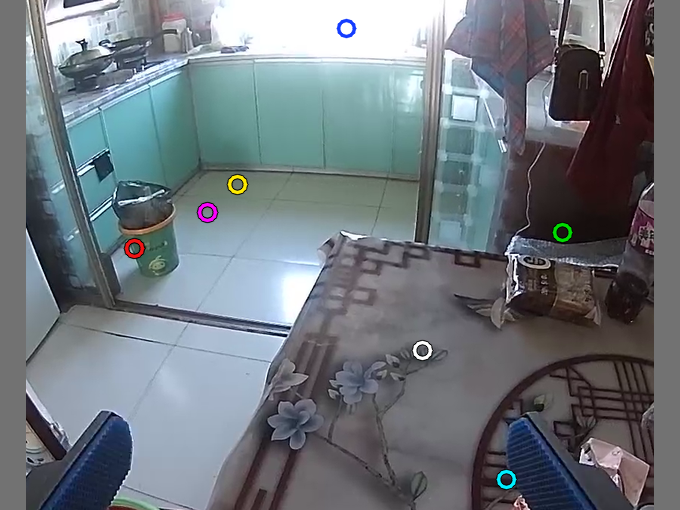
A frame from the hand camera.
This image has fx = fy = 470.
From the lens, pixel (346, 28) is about 9 feet away.
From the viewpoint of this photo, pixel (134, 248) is 6 feet away.
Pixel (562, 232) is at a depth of 4 feet.
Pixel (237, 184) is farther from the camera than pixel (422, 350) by 7 feet.
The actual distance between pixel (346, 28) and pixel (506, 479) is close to 9 feet.
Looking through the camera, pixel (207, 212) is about 8 feet away.
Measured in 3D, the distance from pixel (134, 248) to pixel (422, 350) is 5 feet.
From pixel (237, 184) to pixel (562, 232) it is 7 feet.
